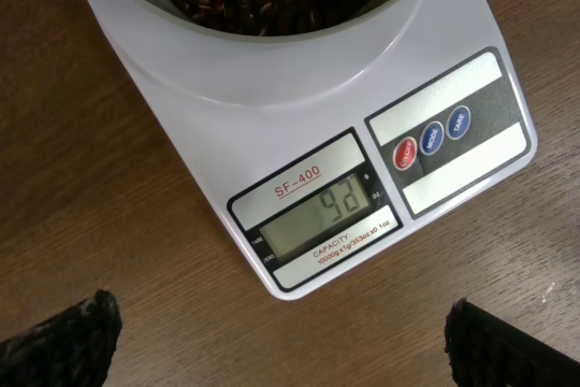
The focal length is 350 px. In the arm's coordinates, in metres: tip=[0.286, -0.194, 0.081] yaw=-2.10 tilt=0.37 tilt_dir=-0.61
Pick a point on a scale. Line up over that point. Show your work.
Scale: pixel (315, 210)
Where the gripper would land: (282, 251)
Error right in the image ≈ 0.015 m
Error up in the image ≈ 0.020 m
Image right, in the arm's axes = (cos(yaw), sin(yaw)) = (cos(-2.10), sin(-2.10)) = (-0.505, -0.863)
Image up, in the arm's axes = (-sin(yaw), cos(yaw)) = (0.863, -0.505)
Move = error right × image right + error up × image up = 0.015 × (-0.505, -0.863) + 0.020 × (0.863, -0.505) = (0.010, -0.023) m
Target = tip + move = (0.286, -0.194) + (0.010, -0.023) = (0.296, -0.217) m
Distance to move = √(0.010² + (-0.023)²) = 0.025 m
Already lined up (within 0.02 m)? 0.025 ≥ 0.02, so no
